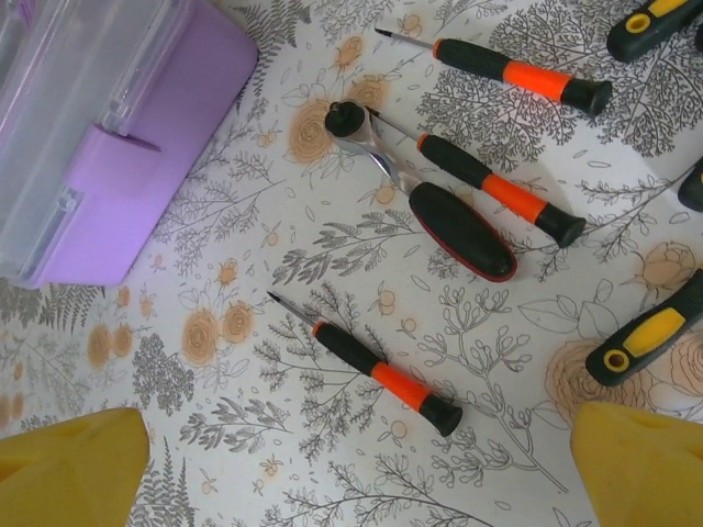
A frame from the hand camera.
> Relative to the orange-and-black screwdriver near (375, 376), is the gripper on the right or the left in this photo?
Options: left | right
left
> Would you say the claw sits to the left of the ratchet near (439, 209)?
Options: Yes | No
Yes
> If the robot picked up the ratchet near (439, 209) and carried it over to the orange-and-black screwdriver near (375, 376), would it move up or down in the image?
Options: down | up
down
